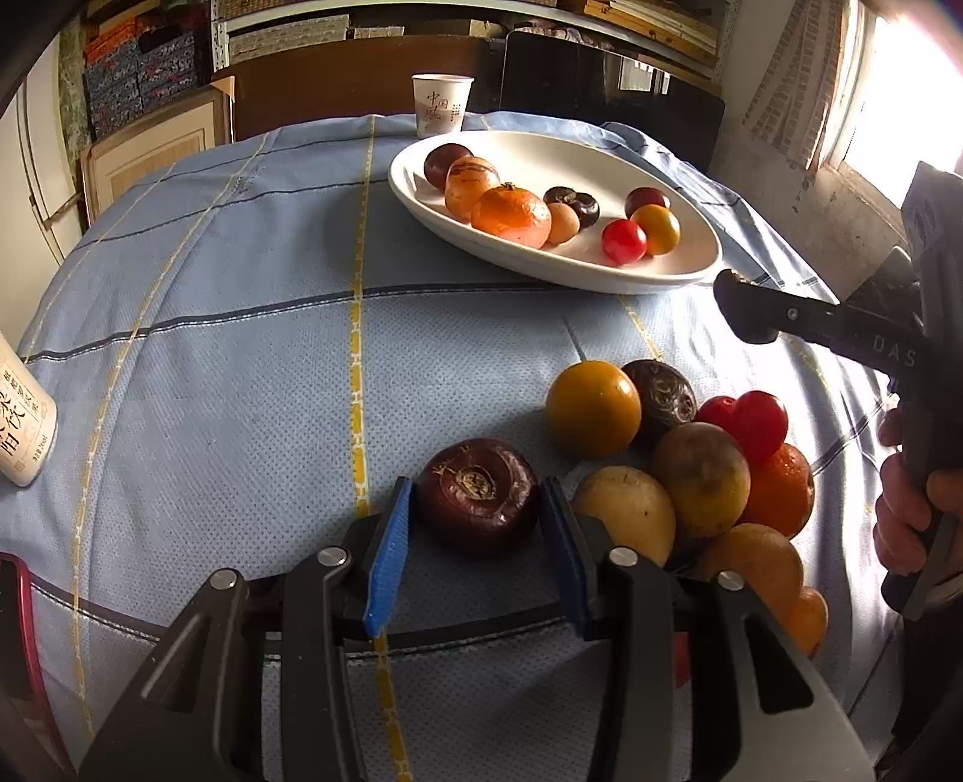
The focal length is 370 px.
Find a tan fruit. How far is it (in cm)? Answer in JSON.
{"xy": [633, 506], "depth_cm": 10.6}
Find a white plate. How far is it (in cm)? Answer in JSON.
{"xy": [533, 161], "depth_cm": 31.2}
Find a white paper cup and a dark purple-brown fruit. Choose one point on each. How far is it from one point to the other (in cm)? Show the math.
White paper cup: at (439, 93), depth ≈ 31.1 cm
Dark purple-brown fruit: at (476, 492), depth ≈ 11.4 cm
Offset in the image plane ≈ 37.2 cm
Depth offset = 31.1 - 11.4 = 19.7 cm
Straight-line distance = √(offset in the image plane² + depth offset²) = √(37.2² + 19.7²) = 42.1 cm
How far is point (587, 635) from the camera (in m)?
0.064
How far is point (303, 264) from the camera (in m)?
0.199
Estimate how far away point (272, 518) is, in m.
0.117
